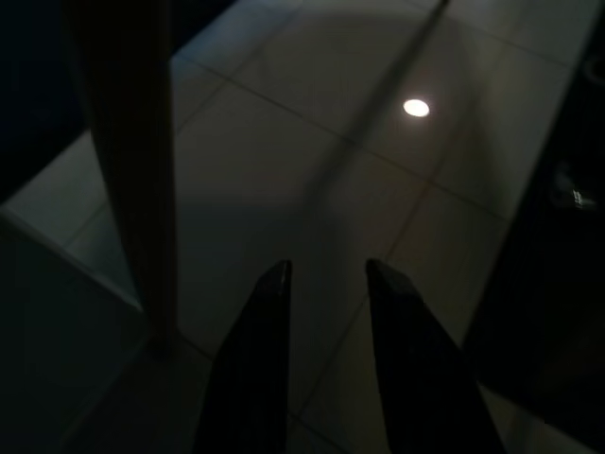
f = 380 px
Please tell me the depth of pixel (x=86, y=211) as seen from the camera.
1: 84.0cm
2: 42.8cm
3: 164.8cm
1: 84.0cm

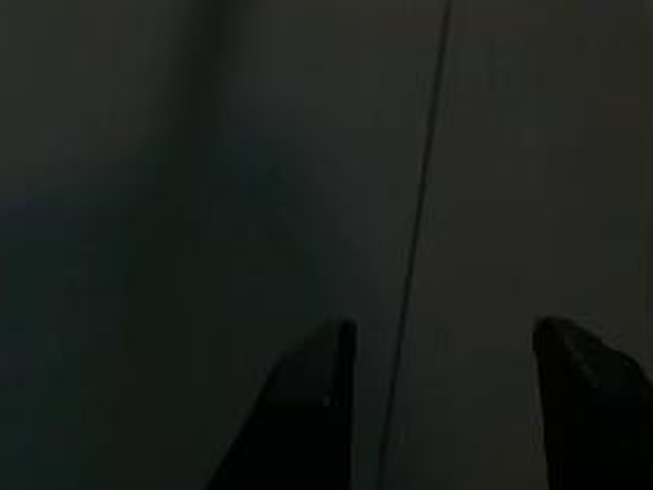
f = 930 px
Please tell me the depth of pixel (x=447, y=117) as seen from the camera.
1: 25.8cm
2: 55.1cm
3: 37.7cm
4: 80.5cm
4: 80.5cm

